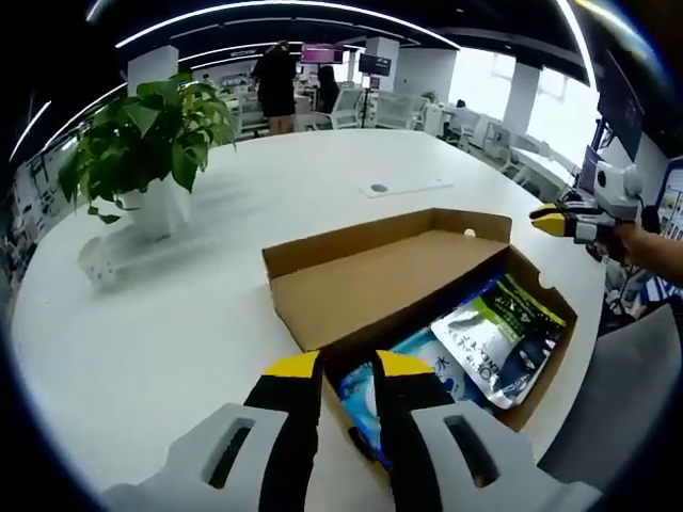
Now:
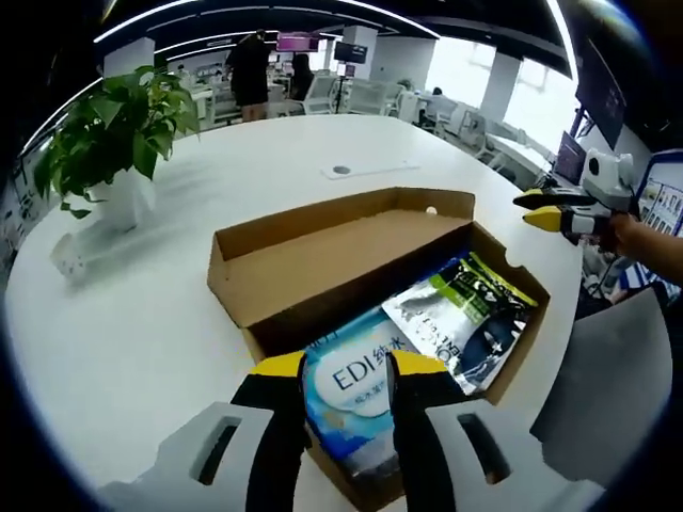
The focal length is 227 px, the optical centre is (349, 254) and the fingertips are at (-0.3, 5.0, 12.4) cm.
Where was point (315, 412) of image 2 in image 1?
[366, 427]
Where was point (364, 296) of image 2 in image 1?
[414, 317]
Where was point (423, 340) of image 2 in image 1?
[467, 359]
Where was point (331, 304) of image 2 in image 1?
[385, 325]
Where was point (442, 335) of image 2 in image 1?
[484, 354]
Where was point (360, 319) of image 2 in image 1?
[410, 339]
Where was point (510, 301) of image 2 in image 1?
[542, 321]
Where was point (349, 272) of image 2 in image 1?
[402, 295]
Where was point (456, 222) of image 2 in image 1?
[494, 245]
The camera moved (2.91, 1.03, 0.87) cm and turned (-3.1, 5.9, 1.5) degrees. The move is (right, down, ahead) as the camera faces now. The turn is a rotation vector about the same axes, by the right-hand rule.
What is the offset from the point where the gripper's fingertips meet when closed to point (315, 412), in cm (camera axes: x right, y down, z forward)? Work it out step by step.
Match in image 1: (366, 427)
Lens distortion: too large to triangulate
Estimated depth ≈ 14.7 cm
Right of the camera ≈ -2.7 cm
Down from the camera ≈ 12.6 cm
Offset = (right, down, depth) - fingertips = (-2.7, 12.6, 14.7) - (-0.3, 5.0, 12.4) = (-2.4, 7.6, 2.3) cm
Between the fingers? no
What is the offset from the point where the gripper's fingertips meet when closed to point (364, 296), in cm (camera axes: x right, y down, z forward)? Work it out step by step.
Match in image 1: (414, 317)
Lens distortion: too large to triangulate
Estimated depth ≈ 20.4 cm
Right of the camera = (x - centre x) × depth / focal length = (364 - 349) × 20.4 / 227 = 1.3 cm
Down from the camera = (y - centre y) × depth / focal length = (296 - 254) × 20.4 / 227 = 3.8 cm
Offset = (right, down, depth) - fingertips = (1.3, 3.8, 20.4) - (-0.3, 5.0, 12.4) = (1.6, -1.2, 8.0) cm
Between the fingers? no
